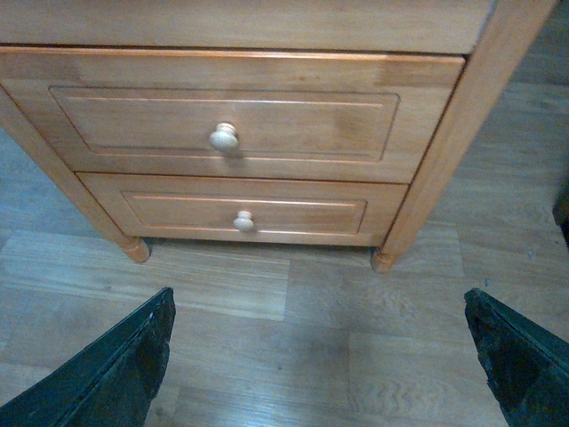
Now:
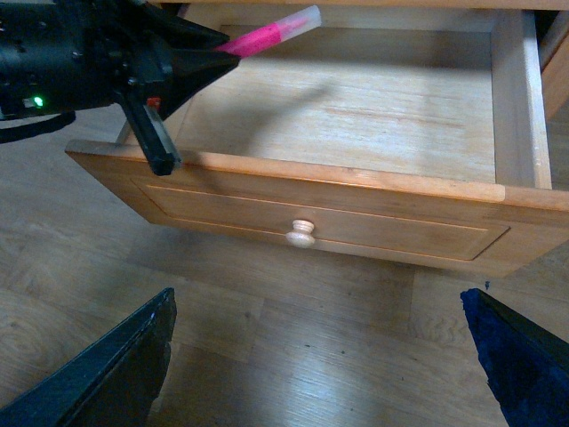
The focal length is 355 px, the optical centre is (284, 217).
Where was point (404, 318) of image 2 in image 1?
[343, 392]
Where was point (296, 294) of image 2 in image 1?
[218, 377]
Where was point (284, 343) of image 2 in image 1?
out of view
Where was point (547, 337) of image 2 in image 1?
on the gripper
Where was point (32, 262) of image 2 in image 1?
out of view
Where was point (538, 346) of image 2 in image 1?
on the gripper
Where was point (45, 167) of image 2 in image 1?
out of view
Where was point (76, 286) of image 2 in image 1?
out of view
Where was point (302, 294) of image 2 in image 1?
[225, 377]
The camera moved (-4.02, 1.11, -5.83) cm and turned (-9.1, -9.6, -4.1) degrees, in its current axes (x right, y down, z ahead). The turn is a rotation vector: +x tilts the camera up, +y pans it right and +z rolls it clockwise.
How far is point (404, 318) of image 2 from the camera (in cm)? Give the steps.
Same point in image 1: (343, 392)
Lens distortion: small
With the camera's turn undone = (343, 392) rotated by (9.1, 9.6, 4.1) degrees = (390, 337)
Parallax in y = 337 - 318 = 19 px
Pixels from centre = 337 - 217 = 120 px
Depth = (focal length * move down - pixels from centre * move ahead) / parallax = (355 * 1.11 - 120 * (-5.83)) / 19 = (394.05 - (-699.6)) / 19 = 1093.65 / 19 = 57.6 cm
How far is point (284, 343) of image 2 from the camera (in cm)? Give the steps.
Same point in image 1: out of view, so can't triangulate
Depth by eye ~ 57.7 cm
